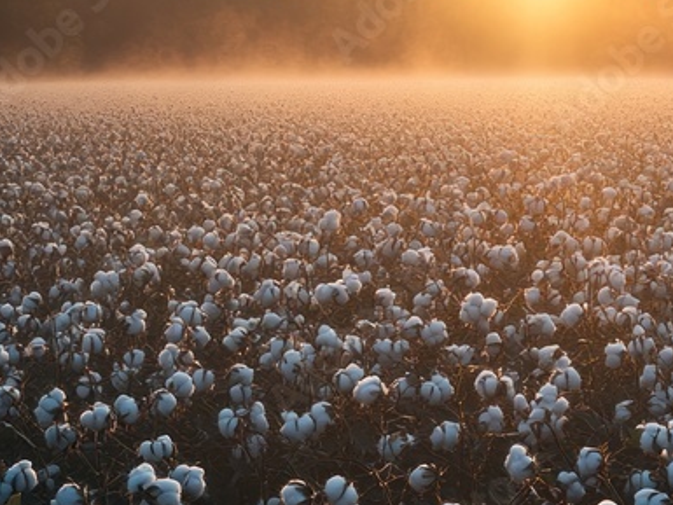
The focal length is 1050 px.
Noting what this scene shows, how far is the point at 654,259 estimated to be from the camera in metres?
7.75

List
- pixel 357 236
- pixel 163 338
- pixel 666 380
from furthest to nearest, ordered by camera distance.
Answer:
pixel 357 236, pixel 163 338, pixel 666 380

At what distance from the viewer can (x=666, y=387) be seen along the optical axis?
5.46 m

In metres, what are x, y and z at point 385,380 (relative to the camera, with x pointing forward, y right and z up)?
(5.90, 0.28, -0.71)

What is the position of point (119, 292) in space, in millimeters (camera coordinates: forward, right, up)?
(8461, -1610, -301)

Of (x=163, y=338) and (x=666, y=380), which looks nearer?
(x=666, y=380)

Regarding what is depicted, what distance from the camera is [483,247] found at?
28.0 ft

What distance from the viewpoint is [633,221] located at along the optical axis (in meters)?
9.97

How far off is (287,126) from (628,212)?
13.0 meters

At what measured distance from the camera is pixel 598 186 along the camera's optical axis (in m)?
12.4

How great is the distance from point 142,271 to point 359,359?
256 cm

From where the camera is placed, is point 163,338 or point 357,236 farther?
point 357,236

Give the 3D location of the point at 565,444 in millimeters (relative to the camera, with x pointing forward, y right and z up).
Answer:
(5073, 1124, -951)

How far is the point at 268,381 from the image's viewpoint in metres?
6.16

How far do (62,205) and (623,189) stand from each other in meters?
6.29

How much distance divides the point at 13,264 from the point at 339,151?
876 cm

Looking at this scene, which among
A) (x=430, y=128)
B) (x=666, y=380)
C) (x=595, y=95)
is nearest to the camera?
(x=666, y=380)

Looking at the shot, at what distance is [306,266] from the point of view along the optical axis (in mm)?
8249

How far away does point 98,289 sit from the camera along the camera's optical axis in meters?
7.63

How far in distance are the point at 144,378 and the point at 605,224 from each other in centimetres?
515

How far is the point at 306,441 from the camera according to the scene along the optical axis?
204 inches

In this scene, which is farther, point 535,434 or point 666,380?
point 666,380

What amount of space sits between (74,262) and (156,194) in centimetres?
430
